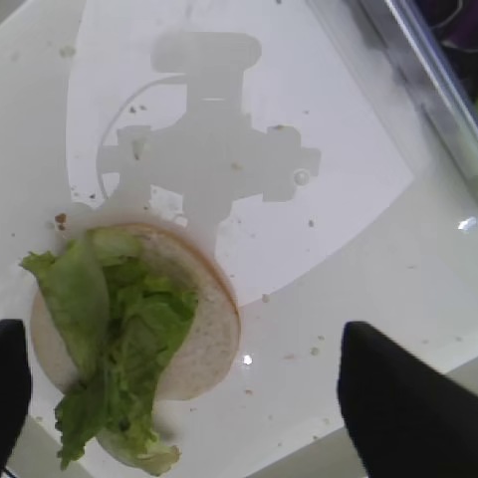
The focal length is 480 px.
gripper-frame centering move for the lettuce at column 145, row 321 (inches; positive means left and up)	[0.6, -1.2]
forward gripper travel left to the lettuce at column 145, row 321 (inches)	2.5
